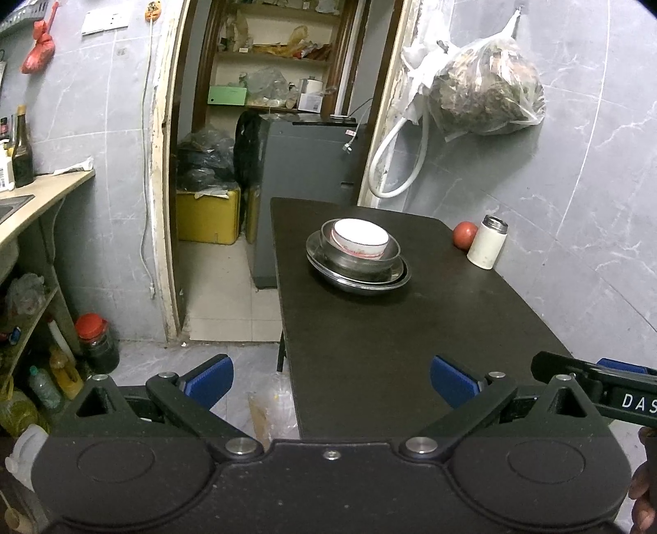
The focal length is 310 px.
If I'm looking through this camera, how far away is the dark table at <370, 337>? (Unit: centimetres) 38.1 centimetres
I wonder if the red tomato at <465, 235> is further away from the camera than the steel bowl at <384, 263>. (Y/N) Y
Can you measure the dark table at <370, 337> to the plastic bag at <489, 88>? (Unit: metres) 0.525 metres
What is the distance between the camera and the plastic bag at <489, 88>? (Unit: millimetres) 455 millimetres
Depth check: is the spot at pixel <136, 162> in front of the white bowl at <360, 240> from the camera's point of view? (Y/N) N
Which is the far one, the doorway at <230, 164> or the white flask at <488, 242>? The doorway
